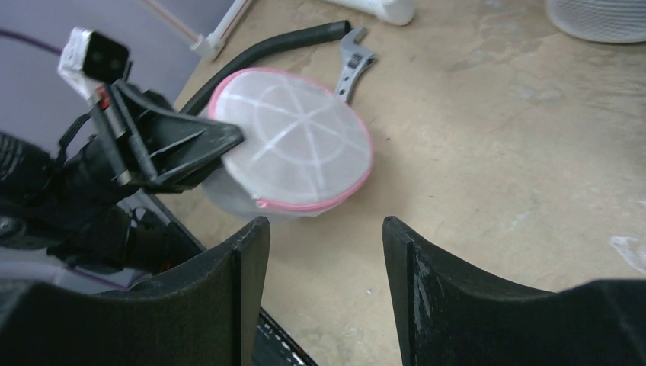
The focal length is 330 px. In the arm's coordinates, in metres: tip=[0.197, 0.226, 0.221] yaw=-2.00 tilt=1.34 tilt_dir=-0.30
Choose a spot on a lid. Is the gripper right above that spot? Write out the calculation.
Lid: at (299, 164)
Going straight down, the gripper lands at: (442, 280)
Gap right in the picture ≈ -0.080 m
Gap up in the picture ≈ 0.091 m
Picture right, in the arm's axes = (cos(yaw), sin(yaw)) = (cos(-2.00), sin(-2.00)) = (-0.416, -0.909)
Picture up, in the arm's axes = (-sin(yaw), cos(yaw)) = (0.909, -0.416)
Move = gap right · picture right + gap up · picture up = -0.080 · (-0.416, -0.909) + 0.091 · (0.909, -0.416) = (0.116, 0.035) m
Target = tip + move = (0.197, 0.226) + (0.116, 0.035) = (0.313, 0.261) m
Distance to move = √(0.116² + 0.035²) = 0.121 m
Lined up (within 0.02 m)? 0.121 ≥ 0.02, so no
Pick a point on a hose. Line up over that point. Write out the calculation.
Hose: at (328, 32)
Going straight down, the gripper lands at: (442, 280)
Gap right in the picture ≈ -0.107 m
Gap up in the picture ≈ 0.360 m
Picture right, in the arm's axes = (cos(yaw), sin(yaw)) = (cos(-2.00), sin(-2.00)) = (-0.416, -0.909)
Picture up, in the arm's axes = (-sin(yaw), cos(yaw)) = (0.909, -0.416)
Move = gap right · picture right + gap up · picture up = -0.107 · (-0.416, -0.909) + 0.360 · (0.909, -0.416) = (0.372, -0.052) m
Target = tip + move = (0.197, 0.226) + (0.372, -0.052) = (0.569, 0.174) m
Distance to move = √(0.372² + (-0.052)²) = 0.376 m
Lined up already (within 0.02 m)? 0.376 ≥ 0.02, so no
